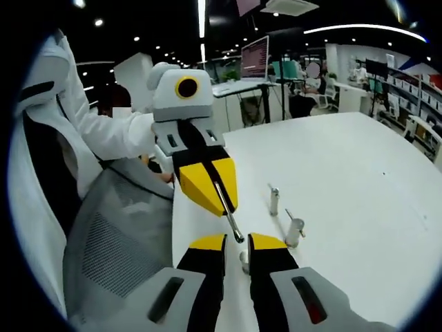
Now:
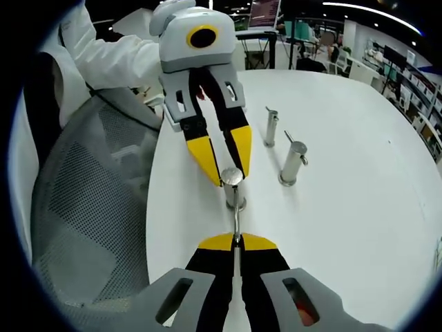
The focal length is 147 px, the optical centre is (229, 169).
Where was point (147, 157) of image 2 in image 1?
[164, 226]
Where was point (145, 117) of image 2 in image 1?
[158, 187]
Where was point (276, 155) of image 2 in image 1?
[280, 223]
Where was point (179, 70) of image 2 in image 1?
moved
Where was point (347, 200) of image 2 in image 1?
[343, 246]
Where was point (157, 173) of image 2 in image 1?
[178, 243]
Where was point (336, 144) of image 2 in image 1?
[332, 198]
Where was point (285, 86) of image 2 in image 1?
[282, 143]
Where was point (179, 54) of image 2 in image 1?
moved
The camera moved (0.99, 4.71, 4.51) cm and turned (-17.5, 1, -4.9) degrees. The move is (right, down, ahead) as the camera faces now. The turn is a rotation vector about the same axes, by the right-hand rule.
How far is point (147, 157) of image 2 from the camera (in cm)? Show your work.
Same point in image 1: (164, 226)
Lens distortion: too large to triangulate
Depth by eye ≈ 26.3 cm
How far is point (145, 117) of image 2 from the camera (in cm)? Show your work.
Same point in image 1: (158, 187)
Lens distortion: too large to triangulate
Depth by eye ≈ 27.5 cm
